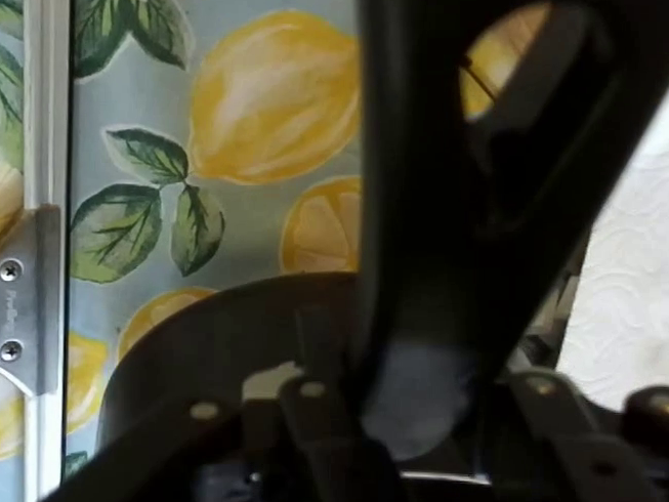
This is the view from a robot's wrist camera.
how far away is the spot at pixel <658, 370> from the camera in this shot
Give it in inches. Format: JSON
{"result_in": 15.7}
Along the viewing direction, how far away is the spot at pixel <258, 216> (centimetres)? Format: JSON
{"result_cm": 33.6}
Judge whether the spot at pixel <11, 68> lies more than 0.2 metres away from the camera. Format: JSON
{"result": true}
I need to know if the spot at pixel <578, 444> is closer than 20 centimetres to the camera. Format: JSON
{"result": true}
